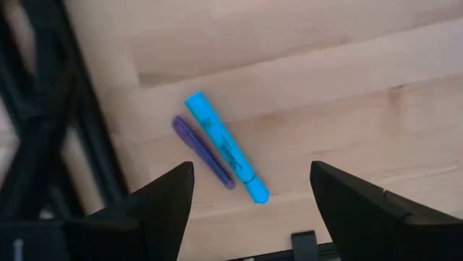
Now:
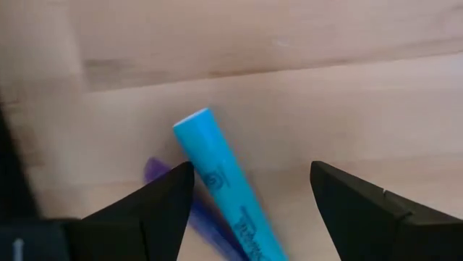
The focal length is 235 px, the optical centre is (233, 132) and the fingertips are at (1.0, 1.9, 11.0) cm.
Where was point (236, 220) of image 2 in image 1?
[220, 142]
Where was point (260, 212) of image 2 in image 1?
[233, 141]
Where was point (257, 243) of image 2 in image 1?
[232, 155]
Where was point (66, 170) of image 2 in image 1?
[131, 134]
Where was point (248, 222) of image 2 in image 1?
[226, 144]
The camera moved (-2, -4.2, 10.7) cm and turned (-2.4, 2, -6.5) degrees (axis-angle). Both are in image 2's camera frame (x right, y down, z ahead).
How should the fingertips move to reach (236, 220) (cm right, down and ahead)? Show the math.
In image 1: (220, 142)
Lens distortion: small
Without the rotation = (220, 142) rotated by (2.4, -2, 6.5) degrees = (211, 130)
Parallax in y = 130 − 220 = -90 px
Pixels from centre = 130 − 132 = -2 px
Depth = (focal length × move down − pixels from centre × move ahead) ÷ parallax = (235 × (-4.2) − (-2) × 10.7) ÷ (-90) = (-987 − (-21.4)) ÷ (-90) = -965.6 ÷ (-90) = 10.7 cm
Right of the camera = (x − centre x) × depth ÷ focal length = (236 − 233) × 10.7 ÷ 235 = 0.1 cm
Down from the camera = (y − centre y) × depth ÷ focal length = (220 − 132) × 10.7 ÷ 235 = 4.0 cm
Offset = (right, down, depth) − fingertips = (0.1, 4.0, 10.7) − (1.0, 1.9, 11.0) = (-0.9, 2.1, -0.3) cm
Between the fingers? no
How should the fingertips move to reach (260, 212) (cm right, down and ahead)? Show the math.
In image 1: (233, 141)
Lens distortion: small
Without the rotation = (233, 141) rotated by (2.4, -2, 6.5) degrees = (224, 131)
Parallax in y = 131 − 212 = -81 px
Pixels from centre = 131 − 132 = -1 px
Depth = (focal length × move down − pixels from centre × move ahead) ÷ parallax = (235 × (-4.2) − (-1) × 10.7) ÷ (-81) = (-987 − (-10.7)) ÷ (-81) = -976.3 ÷ (-81) = 12.1 cm
Right of the camera = (x − centre x) × depth ÷ focal length = (260 − 233) × 12.1 ÷ 235 = 1.4 cm
Down from the camera = (y − centre y) × depth ÷ focal length = (212 − 132) × 12.1 ÷ 235 = 4.1 cm
Offset = (right, down, depth) − fingertips = (1.4, 4.1, 12.1) − (1.0, 1.9, 11.0) = (0.4, 2.2, 1.1) cm
Between the fingers? no
